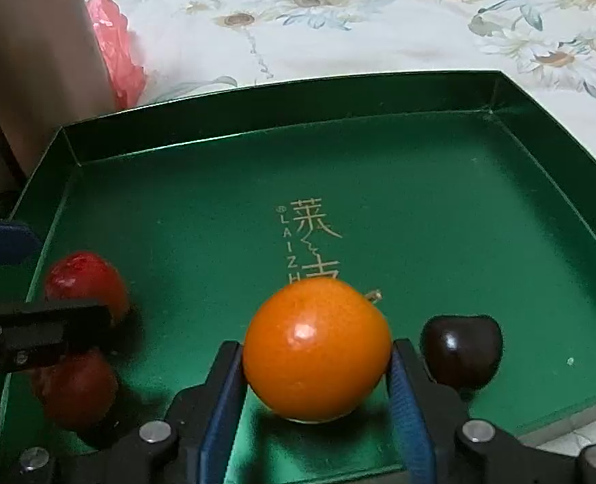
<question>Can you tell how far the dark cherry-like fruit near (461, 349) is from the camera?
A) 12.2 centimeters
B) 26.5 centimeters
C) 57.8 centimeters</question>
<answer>A</answer>
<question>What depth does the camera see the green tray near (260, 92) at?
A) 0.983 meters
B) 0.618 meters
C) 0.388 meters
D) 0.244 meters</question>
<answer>D</answer>
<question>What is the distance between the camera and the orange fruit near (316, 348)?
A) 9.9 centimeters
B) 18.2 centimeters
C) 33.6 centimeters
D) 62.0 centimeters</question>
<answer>A</answer>
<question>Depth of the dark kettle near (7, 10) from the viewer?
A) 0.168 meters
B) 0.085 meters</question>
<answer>A</answer>
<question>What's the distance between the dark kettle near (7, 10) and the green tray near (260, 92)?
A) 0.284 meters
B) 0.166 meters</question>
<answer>B</answer>
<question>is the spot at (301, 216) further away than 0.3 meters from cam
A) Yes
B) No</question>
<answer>B</answer>
